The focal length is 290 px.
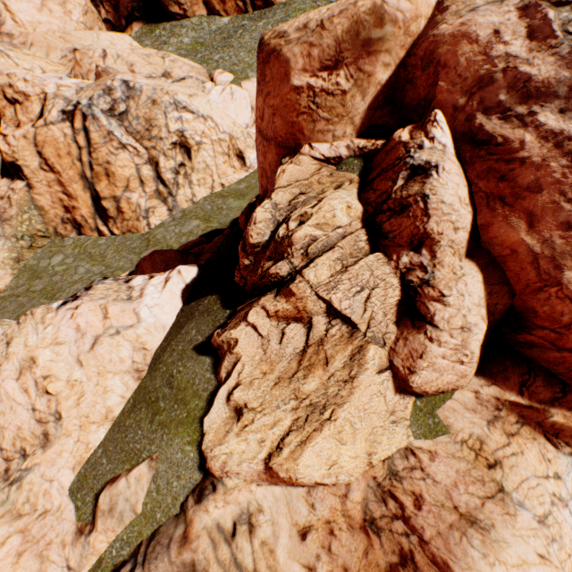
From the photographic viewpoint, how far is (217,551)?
5.04 metres

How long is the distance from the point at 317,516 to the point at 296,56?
9.25 m

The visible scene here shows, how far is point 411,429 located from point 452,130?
19.7 ft

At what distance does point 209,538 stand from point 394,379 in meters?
4.49

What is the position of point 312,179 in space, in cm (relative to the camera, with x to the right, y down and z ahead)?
(61, -248, 664)

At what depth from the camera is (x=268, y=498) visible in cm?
558

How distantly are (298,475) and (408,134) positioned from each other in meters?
7.00

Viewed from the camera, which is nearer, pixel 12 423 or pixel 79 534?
pixel 79 534

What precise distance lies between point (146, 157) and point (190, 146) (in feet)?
9.83

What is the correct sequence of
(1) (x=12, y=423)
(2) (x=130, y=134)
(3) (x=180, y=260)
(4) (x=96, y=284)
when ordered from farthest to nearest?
(2) (x=130, y=134) → (3) (x=180, y=260) → (4) (x=96, y=284) → (1) (x=12, y=423)

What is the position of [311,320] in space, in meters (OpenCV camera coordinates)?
(0.55, 0.74, 6.13)

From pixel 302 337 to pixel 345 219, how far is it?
8.85 feet

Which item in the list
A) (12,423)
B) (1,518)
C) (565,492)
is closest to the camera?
(565,492)

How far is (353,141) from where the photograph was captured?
6.80 meters

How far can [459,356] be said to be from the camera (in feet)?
17.5

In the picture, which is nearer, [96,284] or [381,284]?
[381,284]

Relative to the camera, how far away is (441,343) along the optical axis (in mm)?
5273

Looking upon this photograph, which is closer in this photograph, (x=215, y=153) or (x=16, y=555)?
(x=16, y=555)

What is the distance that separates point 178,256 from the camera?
14789mm

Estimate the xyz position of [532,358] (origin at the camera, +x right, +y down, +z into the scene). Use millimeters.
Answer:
(4739, 1402, 5504)

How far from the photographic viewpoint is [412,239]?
226 inches

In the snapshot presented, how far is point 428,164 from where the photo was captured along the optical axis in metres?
5.37

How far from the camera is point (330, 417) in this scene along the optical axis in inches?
210
